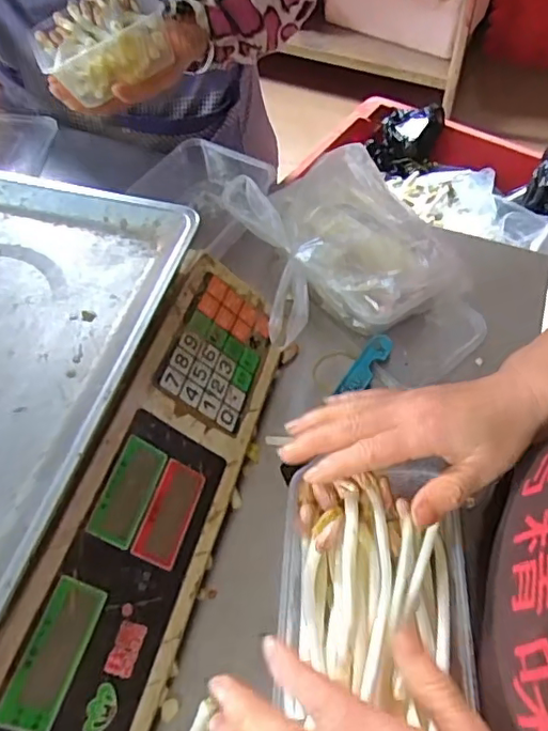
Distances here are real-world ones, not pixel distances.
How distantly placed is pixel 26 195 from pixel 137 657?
0.339m

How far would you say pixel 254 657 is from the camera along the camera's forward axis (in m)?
0.403

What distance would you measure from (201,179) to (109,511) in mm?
412

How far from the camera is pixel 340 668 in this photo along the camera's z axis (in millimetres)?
365

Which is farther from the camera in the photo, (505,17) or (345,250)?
(505,17)

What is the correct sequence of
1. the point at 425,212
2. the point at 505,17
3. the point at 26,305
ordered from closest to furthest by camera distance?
the point at 26,305 → the point at 425,212 → the point at 505,17

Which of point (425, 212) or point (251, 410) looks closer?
point (251, 410)

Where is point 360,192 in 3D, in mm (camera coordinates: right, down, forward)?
(85, -169, 562)

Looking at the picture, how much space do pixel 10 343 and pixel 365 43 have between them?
1.933 m

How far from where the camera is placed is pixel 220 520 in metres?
0.433

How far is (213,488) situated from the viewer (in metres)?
0.437

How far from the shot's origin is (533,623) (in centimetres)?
28.3

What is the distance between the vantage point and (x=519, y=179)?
1.020 m

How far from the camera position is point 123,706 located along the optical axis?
36.5 cm

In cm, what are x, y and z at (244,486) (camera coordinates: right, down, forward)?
(-2.0, 8.8, 46.3)

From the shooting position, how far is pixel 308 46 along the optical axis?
1.955m

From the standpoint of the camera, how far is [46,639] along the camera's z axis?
34.6 cm

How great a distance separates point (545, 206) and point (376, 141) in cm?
33.5

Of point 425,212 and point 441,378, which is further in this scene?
point 425,212

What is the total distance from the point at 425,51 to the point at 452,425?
6.308 ft

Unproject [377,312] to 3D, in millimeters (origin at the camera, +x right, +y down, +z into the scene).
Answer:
(87, -45, 489)

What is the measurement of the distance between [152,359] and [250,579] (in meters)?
0.165

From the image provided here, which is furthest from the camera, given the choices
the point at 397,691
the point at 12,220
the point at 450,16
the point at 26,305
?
the point at 450,16
